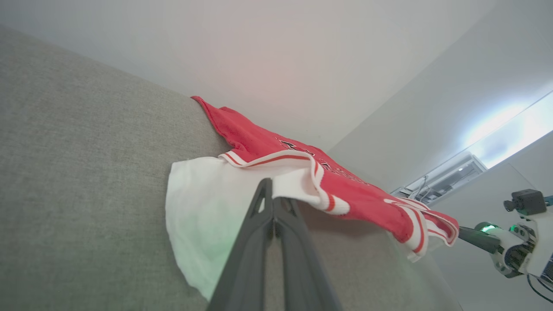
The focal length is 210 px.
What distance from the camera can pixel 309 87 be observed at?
0.556 meters

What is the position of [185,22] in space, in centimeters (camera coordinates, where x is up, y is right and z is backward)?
(26.0, -16.5, -37.9)

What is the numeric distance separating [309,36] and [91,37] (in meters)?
0.413

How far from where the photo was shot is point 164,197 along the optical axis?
7.23 inches

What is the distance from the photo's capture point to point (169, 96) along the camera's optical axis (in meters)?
0.296

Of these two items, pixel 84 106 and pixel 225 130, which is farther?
pixel 225 130

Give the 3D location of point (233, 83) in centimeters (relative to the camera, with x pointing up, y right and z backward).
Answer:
(18.8, -10.0, -48.9)

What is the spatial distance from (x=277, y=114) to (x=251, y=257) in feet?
1.815

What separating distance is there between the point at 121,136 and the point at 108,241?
10.4 centimetres

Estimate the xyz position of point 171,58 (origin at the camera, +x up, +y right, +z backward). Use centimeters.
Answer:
(21.2, -20.8, -41.6)

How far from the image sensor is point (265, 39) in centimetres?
43.8

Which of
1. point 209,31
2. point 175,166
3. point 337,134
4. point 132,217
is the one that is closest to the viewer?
point 132,217

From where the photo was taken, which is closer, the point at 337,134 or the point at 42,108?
the point at 42,108

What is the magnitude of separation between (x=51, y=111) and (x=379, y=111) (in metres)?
0.761

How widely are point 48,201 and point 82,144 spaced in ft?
0.186

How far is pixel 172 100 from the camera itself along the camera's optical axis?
293 mm

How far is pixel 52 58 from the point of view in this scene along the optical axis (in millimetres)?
213

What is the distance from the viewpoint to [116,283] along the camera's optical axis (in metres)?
0.128

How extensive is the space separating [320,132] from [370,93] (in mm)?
187

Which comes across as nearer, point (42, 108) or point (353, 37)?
point (42, 108)

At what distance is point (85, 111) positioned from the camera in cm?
19.3

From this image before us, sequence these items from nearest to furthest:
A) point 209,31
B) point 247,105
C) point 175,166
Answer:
point 175,166, point 209,31, point 247,105

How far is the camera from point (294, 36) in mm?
449
